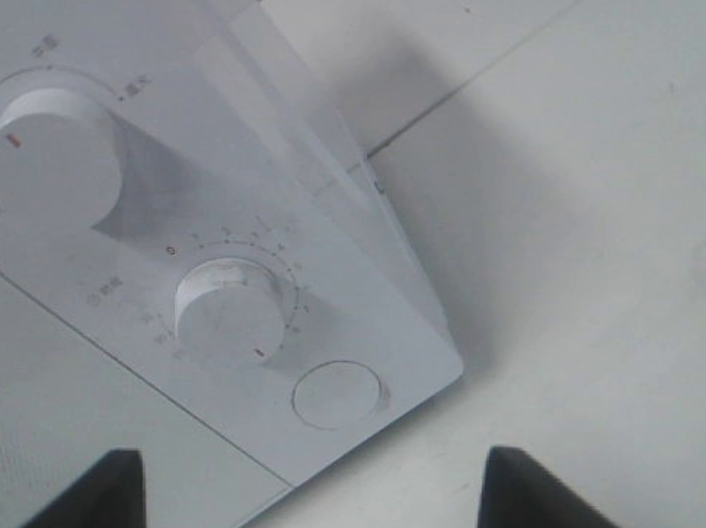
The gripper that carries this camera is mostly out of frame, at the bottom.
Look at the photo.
Measured left/right from the fingertips, the button at pixel 335,394 sits 14 millimeters to the right.
The button at pixel 335,394 sits 285 millimeters from the camera.
